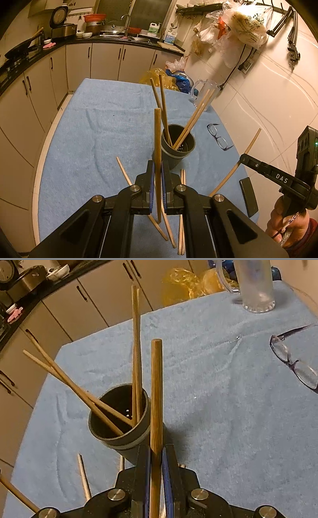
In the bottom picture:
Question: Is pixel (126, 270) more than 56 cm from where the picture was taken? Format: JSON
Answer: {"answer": true}

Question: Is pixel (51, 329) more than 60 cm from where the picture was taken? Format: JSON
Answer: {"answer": true}

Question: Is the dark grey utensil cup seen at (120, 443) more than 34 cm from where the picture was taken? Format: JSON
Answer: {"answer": false}

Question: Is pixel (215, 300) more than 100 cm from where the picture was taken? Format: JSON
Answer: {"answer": false}

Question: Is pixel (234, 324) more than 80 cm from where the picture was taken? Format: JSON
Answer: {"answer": false}

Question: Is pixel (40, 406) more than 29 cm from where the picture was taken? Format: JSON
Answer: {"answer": true}

